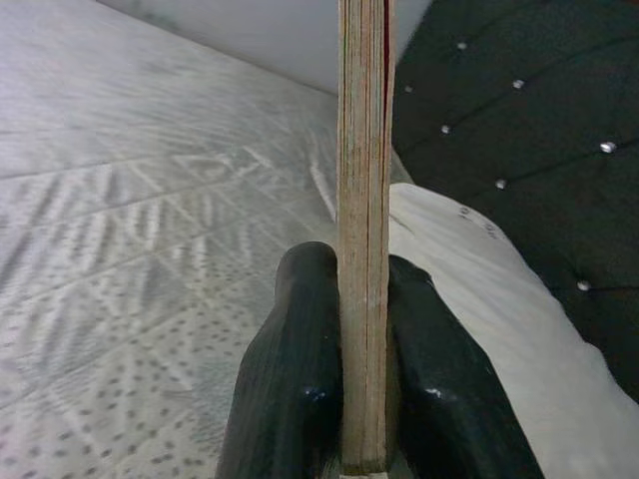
Checking: how far is the point at (142, 205) from my camera right now?
Answer:
614 mm.
If you measured straight from the point at (14, 341) to the point at (70, 324) with a ruler, what would you get?
Answer:
49 mm.
What's the distance from my viewpoint to the point at (195, 392)?
Answer:
440 mm.
What distance separates the point at (175, 417) from the camera?
Answer:
411 mm.
Give me the range from the camera to the point at (14, 341).
Answer:
397 mm.
Not the pixel distance, the real one: how far is the point at (532, 216) from the point at (195, 392)?
Answer:
710 mm.
